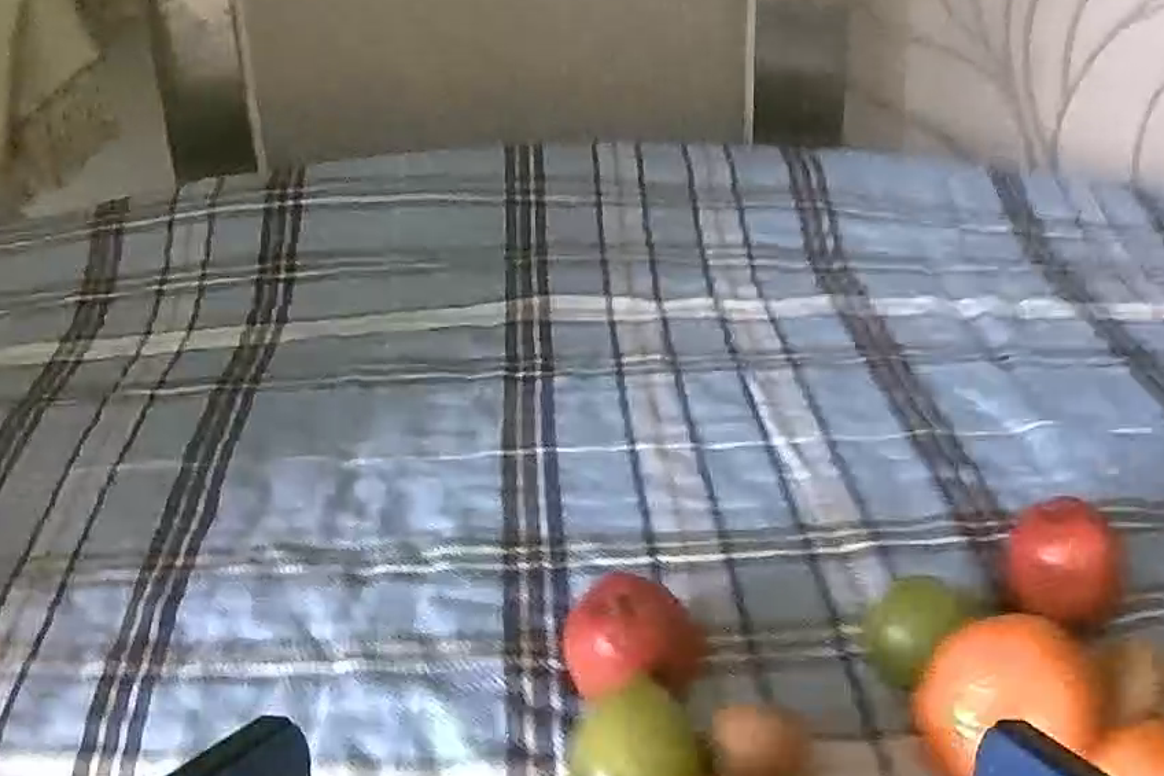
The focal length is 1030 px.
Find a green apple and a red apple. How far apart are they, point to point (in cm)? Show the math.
Green apple: pixel (912, 628), depth ≈ 22.4 cm
Red apple: pixel (630, 635), depth ≈ 21.6 cm
Difference across the image ≈ 6.3 cm
Depth difference = 22.4 - 21.6 = 0.8 cm
Total distance = √(difference across the image² + depth difference²) = √(6.3² + 0.8²) = 6.4 cm
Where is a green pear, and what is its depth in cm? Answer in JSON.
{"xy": [634, 751], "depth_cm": 19.4}
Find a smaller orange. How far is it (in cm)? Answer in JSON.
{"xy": [1159, 758], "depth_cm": 18.0}
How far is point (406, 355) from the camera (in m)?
0.362
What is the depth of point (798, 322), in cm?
38.0
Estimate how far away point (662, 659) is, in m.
0.218
